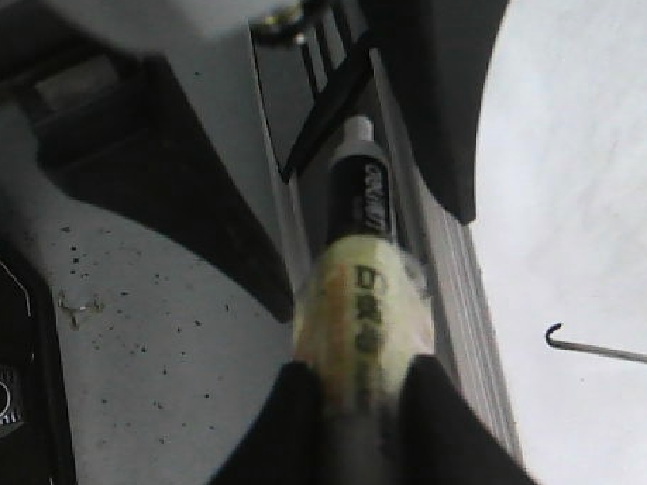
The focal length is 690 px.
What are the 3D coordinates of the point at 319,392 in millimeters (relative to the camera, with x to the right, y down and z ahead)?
(-1, 23, 105)

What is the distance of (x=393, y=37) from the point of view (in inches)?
5.55

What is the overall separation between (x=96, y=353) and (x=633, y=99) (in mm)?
930

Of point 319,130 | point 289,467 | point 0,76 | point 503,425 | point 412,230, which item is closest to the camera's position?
point 289,467

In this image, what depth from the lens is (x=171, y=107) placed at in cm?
12.4

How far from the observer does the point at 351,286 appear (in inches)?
4.85

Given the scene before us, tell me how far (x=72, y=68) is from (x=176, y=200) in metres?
0.03

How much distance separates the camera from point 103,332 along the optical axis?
41.05 inches

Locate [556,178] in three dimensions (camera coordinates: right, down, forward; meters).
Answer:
(0.087, -0.024, 0.256)

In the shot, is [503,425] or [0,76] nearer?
[0,76]

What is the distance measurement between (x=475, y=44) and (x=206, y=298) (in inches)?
39.13

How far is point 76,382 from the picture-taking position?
101.7 centimetres

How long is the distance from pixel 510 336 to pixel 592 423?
4.2 cm

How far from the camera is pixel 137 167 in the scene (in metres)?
0.12

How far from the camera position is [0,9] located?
0.11m

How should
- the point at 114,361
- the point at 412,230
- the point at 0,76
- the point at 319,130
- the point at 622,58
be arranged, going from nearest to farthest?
the point at 0,76 < the point at 622,58 < the point at 412,230 < the point at 319,130 < the point at 114,361

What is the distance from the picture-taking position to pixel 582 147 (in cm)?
25.0

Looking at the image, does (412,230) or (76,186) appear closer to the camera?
(76,186)

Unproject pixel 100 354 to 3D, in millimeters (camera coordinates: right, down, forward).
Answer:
(-324, 163, 1034)

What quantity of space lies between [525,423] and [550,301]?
1.86 inches

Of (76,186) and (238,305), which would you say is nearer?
(76,186)

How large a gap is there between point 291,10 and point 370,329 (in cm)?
5.4

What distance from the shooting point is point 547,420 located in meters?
0.25
